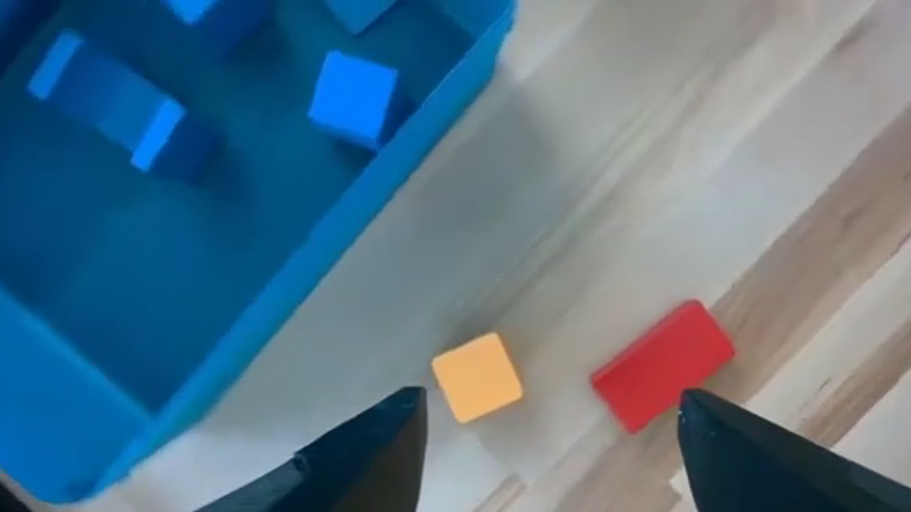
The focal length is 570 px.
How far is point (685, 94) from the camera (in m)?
0.256
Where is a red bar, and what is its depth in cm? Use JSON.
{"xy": [664, 364], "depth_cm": 24.7}
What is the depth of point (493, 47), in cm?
21.4
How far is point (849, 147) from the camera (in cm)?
25.7
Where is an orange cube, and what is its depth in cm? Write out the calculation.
Position in the image: (476, 377)
Endpoints: (442, 393), (512, 362)
Size in pixels = sqrt((512 - 442)^2 + (393 - 362)^2) = 77 px
Actual size ≈ 3.1 cm
Distance = focal length * actual size / size in pixels = 570 * 3.1 / 77 = 22.9 cm
